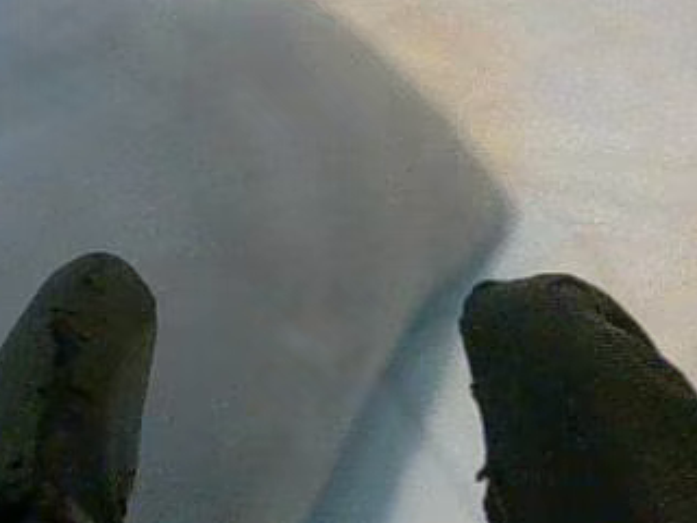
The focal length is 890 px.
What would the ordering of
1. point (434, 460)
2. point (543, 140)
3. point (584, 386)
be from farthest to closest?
point (543, 140), point (434, 460), point (584, 386)

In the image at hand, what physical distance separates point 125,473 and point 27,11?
17.0 cm

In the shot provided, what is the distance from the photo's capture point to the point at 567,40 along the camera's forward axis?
414 millimetres

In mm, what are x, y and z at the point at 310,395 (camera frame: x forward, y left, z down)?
(255, 11, 38)

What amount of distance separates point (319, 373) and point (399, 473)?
0.04 metres

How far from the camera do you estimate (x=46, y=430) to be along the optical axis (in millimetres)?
67

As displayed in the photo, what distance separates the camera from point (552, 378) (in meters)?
0.08

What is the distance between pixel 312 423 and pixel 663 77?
0.22 m

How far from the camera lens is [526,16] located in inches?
17.45

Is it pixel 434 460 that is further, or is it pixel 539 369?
pixel 434 460

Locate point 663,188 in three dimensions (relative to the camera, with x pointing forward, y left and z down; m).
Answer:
(0.322, -0.108, -0.026)

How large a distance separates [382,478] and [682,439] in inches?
7.79

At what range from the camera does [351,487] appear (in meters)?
0.26

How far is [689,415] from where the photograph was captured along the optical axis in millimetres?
75

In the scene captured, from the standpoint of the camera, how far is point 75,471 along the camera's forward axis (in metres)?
0.07

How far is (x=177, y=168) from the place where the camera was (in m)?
0.23

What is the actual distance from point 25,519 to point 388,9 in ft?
1.53

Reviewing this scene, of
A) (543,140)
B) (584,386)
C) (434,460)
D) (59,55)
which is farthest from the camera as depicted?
(543,140)

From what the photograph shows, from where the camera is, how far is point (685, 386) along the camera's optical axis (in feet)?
0.26

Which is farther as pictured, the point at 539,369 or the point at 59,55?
the point at 59,55

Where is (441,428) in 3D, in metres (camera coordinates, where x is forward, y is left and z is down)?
(0.269, -0.027, 0.049)

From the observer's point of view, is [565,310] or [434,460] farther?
[434,460]
